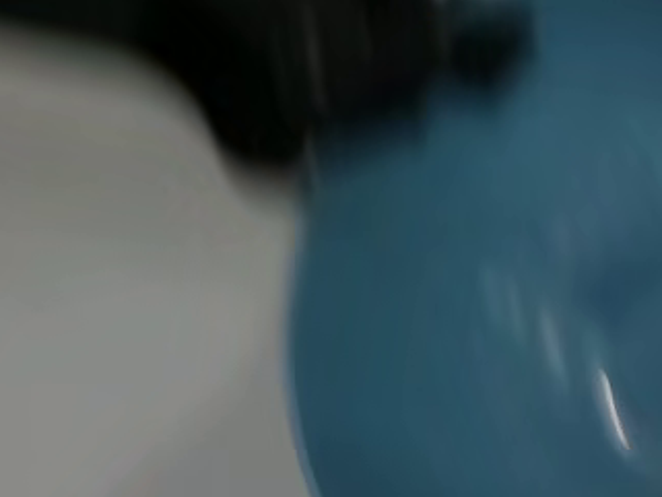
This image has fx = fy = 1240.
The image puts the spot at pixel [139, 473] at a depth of 422 millimeters.
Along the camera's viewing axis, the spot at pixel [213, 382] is 428 millimeters out.
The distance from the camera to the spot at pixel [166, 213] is 474 millimeters.
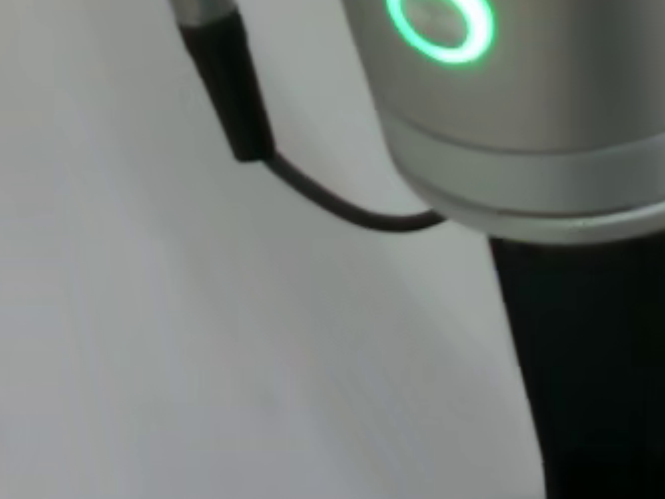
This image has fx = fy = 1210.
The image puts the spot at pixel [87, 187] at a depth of 449 millimeters.
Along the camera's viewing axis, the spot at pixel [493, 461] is 406 millimeters out.
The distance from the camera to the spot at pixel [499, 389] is 426 millimeters.
